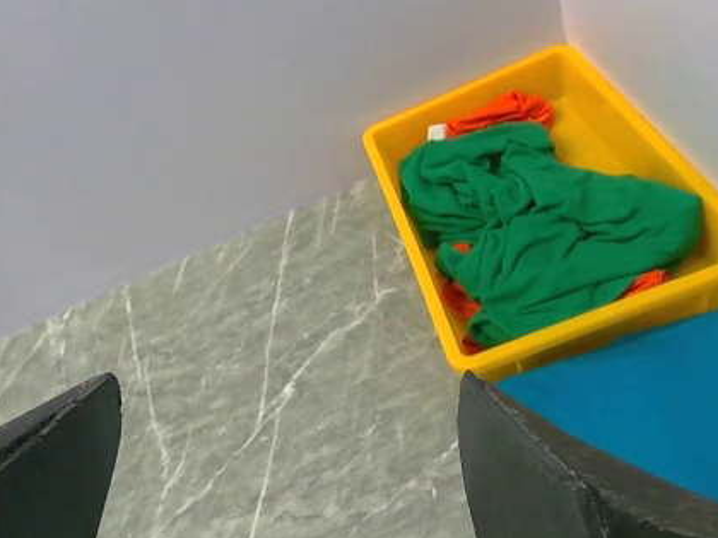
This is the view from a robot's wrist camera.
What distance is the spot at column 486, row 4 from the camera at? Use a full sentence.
The spot at column 486, row 4 is at a depth of 0.734 m.
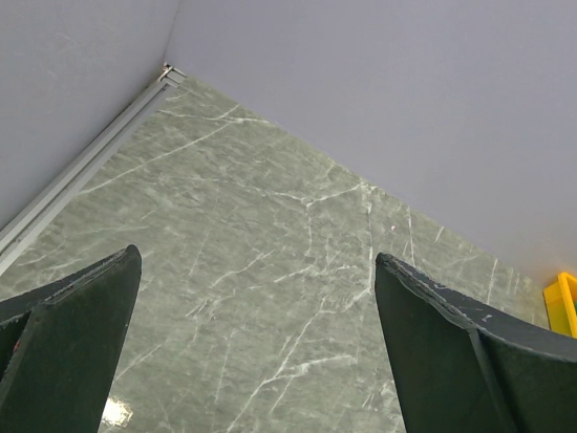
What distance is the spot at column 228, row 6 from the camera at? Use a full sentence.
The spot at column 228, row 6 is at a depth of 0.705 m.
